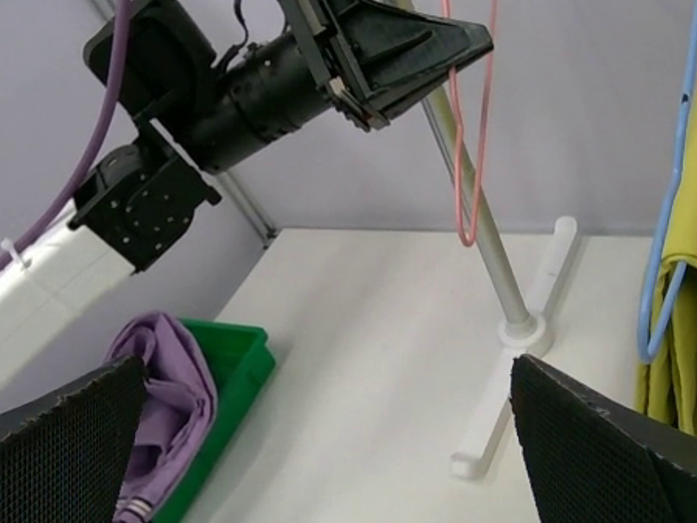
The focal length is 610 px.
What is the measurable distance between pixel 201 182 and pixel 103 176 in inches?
2.57

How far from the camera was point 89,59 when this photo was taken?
36.0 cm

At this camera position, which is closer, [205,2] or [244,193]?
[205,2]

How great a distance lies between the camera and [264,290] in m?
1.016

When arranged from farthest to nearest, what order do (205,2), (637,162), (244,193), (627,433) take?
(244,193) > (205,2) > (637,162) > (627,433)

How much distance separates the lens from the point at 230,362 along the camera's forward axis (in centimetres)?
90.7

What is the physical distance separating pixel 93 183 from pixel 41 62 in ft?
1.870

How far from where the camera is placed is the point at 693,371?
301 mm

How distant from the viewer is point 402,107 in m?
0.398

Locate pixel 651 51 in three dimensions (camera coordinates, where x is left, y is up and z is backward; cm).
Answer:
(-29.9, 20.7, -60.8)

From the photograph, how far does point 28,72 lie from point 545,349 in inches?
30.53

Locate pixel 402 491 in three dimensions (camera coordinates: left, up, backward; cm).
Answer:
(-5.7, -24.2, -63.2)

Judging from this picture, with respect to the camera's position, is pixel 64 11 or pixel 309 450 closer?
pixel 309 450

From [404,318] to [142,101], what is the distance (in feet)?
1.694

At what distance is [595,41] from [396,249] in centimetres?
41.2

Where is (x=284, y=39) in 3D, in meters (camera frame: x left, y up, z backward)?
(0.041, 0.141, -0.389)

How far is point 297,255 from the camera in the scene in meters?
1.051

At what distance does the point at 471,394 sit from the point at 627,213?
0.304 meters

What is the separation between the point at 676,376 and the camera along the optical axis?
0.994ft

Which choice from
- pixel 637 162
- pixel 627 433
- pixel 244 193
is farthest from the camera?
pixel 244 193

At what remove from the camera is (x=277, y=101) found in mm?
394

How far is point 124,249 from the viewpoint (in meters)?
0.397

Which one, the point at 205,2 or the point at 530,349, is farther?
the point at 205,2
